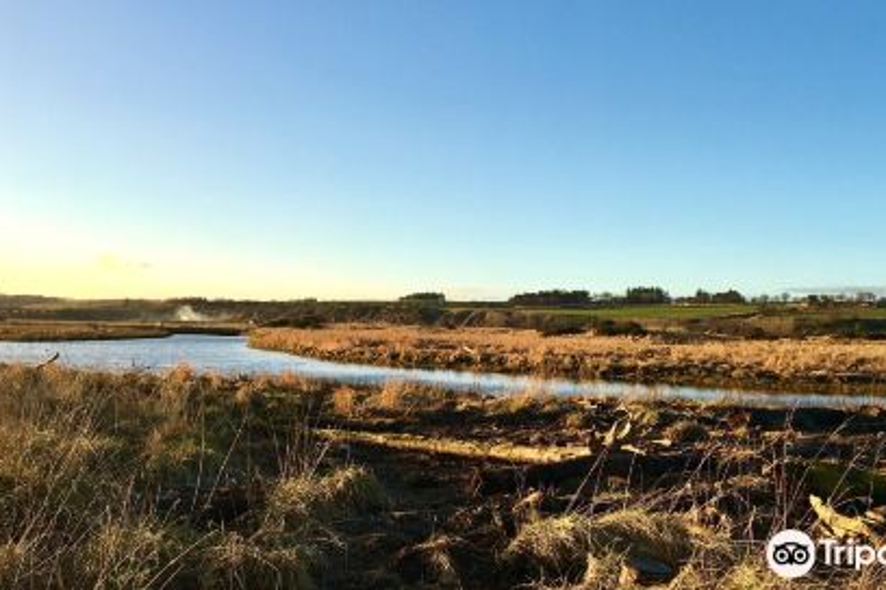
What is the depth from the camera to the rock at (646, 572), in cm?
641.0
